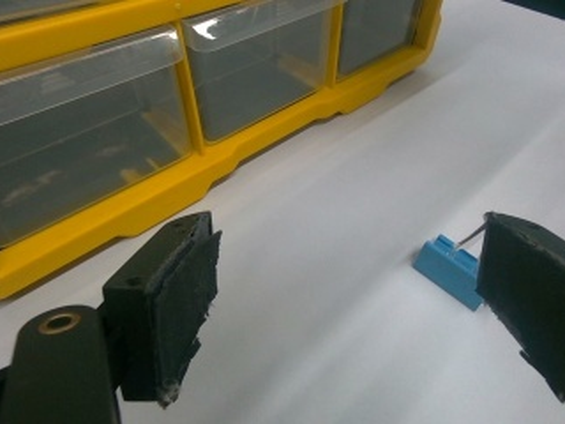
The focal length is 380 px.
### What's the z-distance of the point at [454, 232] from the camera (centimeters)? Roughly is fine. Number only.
24

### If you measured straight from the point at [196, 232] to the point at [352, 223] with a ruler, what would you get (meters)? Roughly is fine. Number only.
0.16

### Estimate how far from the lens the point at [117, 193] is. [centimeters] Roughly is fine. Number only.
22

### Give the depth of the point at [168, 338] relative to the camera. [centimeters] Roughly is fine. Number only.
7

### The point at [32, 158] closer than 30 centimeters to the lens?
yep

